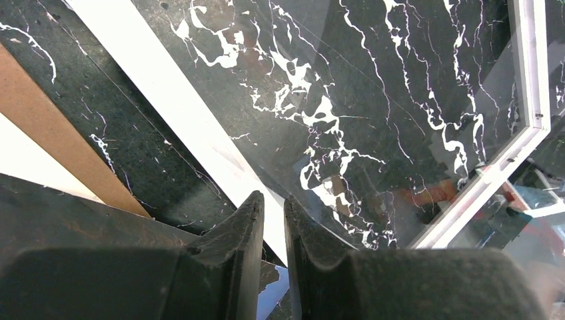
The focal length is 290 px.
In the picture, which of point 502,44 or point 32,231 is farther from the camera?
point 502,44

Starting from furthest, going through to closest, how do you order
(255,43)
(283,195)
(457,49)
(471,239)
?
(471,239) → (457,49) → (283,195) → (255,43)

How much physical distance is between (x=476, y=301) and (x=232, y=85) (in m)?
0.176

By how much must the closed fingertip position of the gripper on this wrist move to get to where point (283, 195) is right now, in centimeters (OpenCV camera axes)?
(0.8, 0.8, 7.6)

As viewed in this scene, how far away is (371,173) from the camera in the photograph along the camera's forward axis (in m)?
0.263

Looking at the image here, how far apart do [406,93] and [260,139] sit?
144 millimetres

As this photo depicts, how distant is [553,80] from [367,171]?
316 mm

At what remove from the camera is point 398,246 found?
1.011 ft

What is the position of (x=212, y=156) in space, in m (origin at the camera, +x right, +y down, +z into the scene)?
(-0.037, -0.004, 0.168)

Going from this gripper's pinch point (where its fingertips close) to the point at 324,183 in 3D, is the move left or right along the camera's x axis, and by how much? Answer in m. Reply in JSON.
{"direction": "right", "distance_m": 0.042}

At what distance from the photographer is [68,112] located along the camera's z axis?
15.1 centimetres

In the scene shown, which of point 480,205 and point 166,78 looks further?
point 480,205

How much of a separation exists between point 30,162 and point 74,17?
77mm

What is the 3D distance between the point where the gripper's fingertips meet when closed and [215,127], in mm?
55

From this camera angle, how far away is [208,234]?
9.1cm

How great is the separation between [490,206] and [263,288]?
1.107 ft

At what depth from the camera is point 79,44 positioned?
14.5 cm

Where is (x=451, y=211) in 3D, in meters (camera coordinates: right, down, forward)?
(0.186, 0.052, 0.305)

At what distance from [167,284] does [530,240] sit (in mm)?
620

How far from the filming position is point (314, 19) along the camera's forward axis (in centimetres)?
19.9

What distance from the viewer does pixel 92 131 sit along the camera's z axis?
15.8 cm

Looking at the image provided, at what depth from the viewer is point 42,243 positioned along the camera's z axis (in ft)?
0.518

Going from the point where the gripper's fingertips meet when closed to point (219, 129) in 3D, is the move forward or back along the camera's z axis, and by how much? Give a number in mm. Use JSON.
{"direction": "forward", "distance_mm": 22}

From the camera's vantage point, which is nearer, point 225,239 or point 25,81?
point 225,239

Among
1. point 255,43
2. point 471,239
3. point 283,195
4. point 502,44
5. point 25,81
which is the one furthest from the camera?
point 471,239

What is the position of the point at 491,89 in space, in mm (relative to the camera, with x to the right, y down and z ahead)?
(235, -81, 312)

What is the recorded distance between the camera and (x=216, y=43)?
17.5 centimetres
